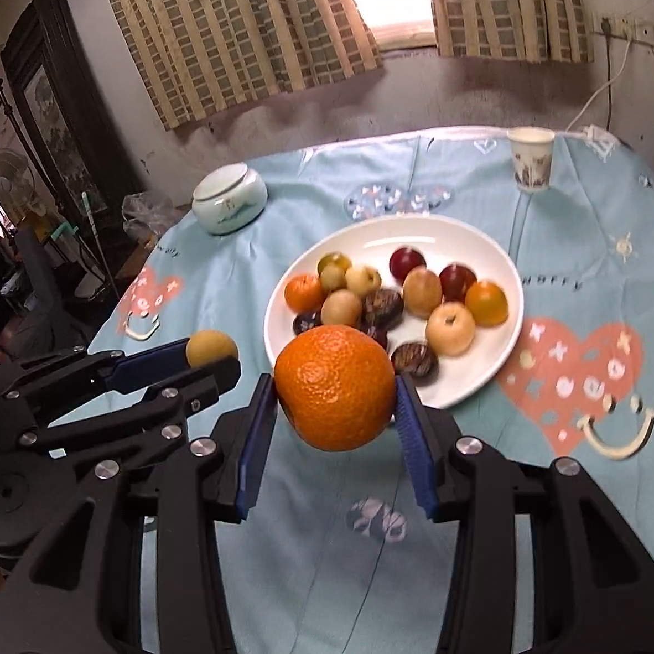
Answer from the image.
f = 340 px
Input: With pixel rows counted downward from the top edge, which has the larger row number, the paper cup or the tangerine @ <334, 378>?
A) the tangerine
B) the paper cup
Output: A
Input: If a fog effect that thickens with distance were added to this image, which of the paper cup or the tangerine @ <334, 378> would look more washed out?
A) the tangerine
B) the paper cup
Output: B
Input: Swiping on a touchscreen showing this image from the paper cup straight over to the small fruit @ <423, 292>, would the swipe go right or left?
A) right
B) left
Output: B
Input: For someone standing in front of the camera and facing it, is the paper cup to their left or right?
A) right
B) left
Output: B
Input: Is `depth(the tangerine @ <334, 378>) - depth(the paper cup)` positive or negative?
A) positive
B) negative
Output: B
